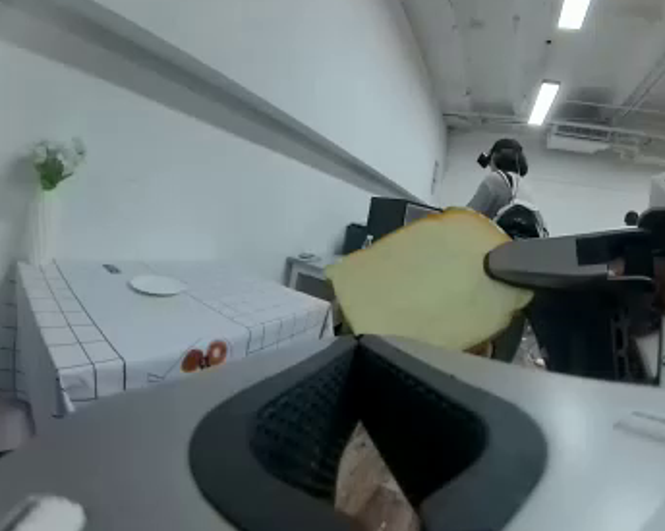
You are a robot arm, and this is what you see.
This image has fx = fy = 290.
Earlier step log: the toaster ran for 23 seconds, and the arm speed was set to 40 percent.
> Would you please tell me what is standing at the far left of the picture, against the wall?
It is a white vase with white flowers and green leaves.
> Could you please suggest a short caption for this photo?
Robot gripper holding sliced bread
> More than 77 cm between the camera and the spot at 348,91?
yes
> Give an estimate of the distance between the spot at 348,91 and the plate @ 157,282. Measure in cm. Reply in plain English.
The direct distance between the spot at 348,91 and the plate @ 157,282 works out to 146.1 cm.
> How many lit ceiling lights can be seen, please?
There are two lit ceiling lights.
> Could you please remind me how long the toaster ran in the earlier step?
The toaster ran for 23 seconds.
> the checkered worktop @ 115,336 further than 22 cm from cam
yes
